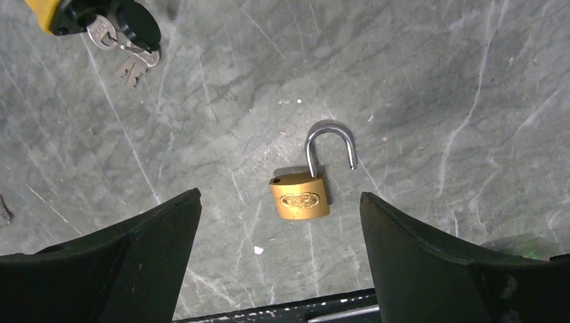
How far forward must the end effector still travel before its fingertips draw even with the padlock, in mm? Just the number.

29

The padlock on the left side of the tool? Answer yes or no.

no

